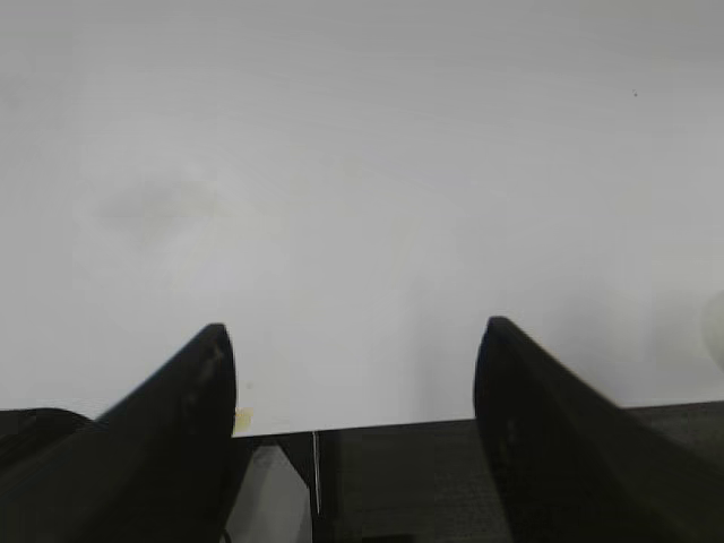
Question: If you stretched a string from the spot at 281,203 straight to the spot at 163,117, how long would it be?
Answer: Roughly 8.5 centimetres in a straight line.

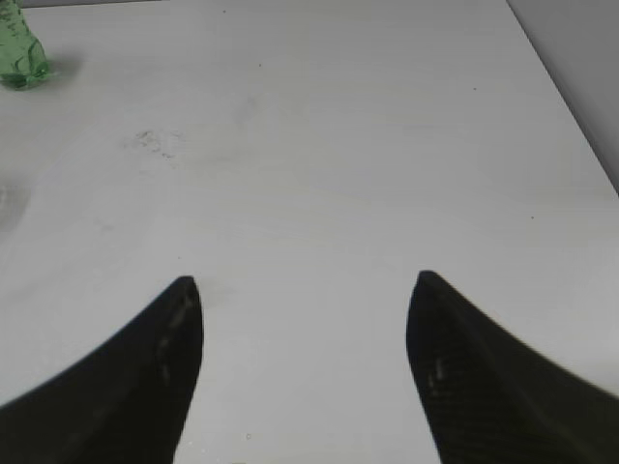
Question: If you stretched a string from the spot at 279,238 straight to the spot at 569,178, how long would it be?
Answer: Roughly 26.9 centimetres in a straight line.

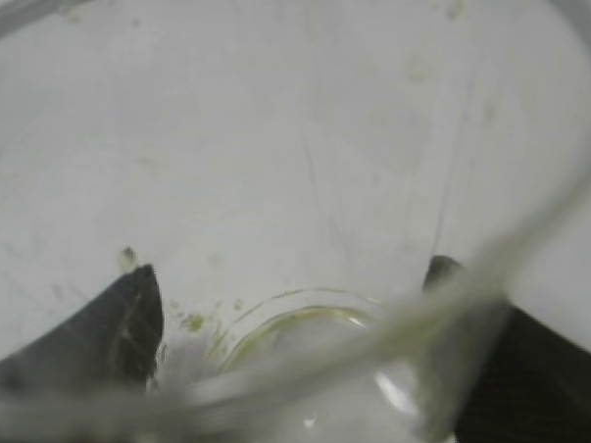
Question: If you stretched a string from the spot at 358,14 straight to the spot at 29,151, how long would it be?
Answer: Roughly 16.6 centimetres in a straight line.

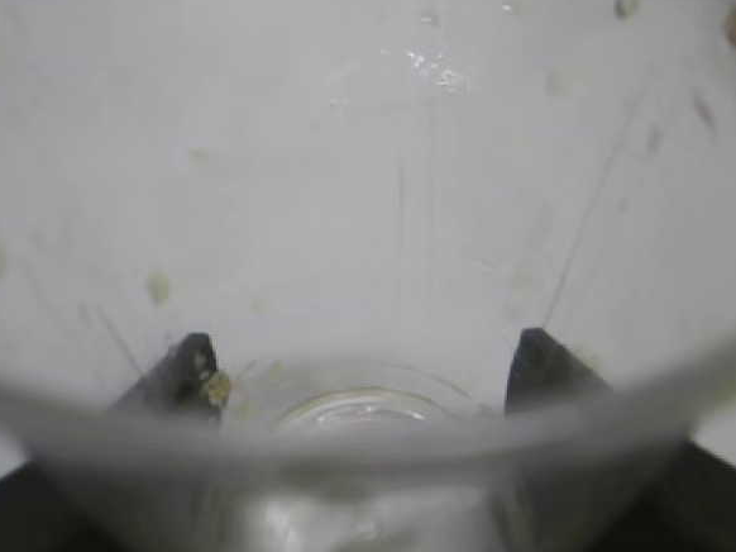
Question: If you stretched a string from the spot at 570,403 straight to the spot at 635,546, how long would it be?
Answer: Roughly 2.6 centimetres in a straight line.

